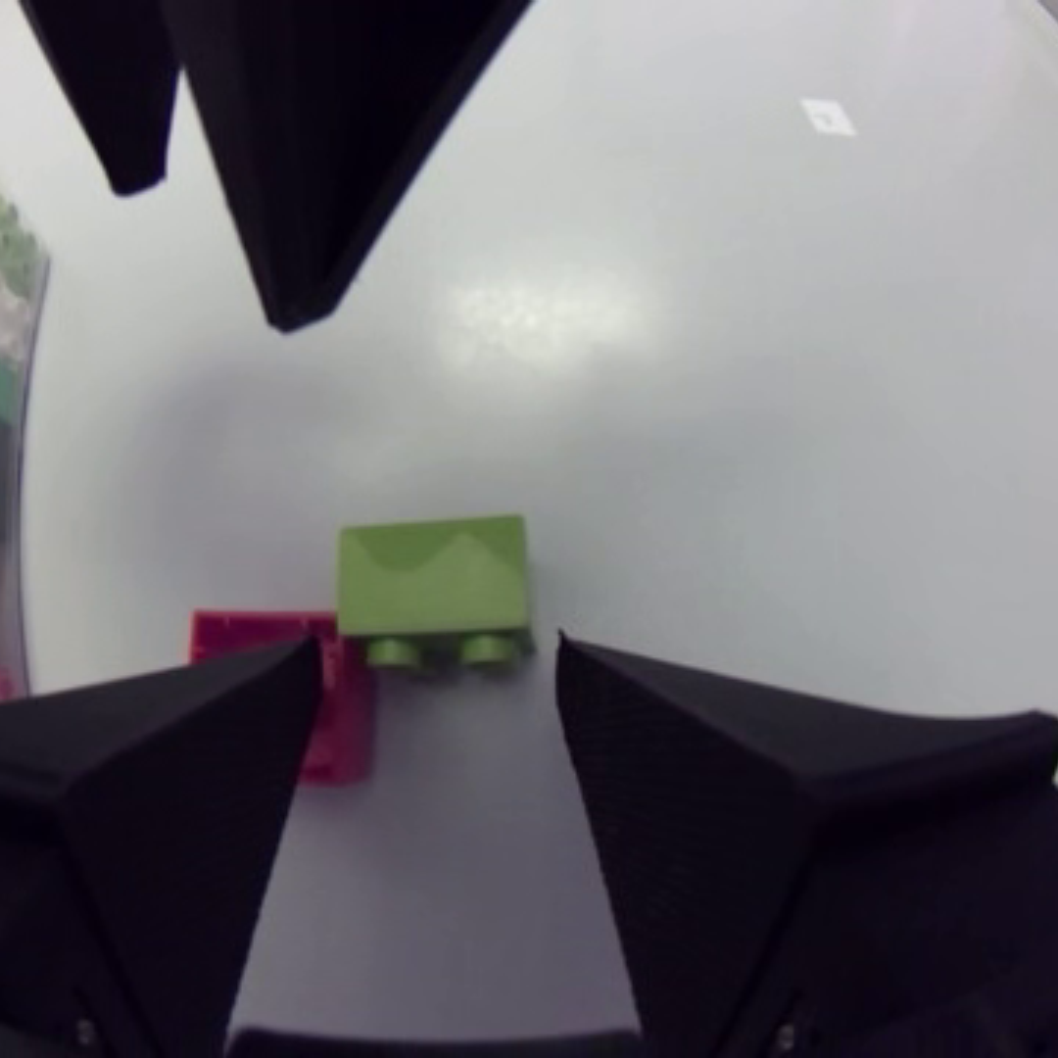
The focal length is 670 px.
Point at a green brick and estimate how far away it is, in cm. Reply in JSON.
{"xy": [436, 574], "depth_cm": 10.8}
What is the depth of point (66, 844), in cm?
3.6
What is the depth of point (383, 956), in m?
0.111
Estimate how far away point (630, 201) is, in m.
0.168
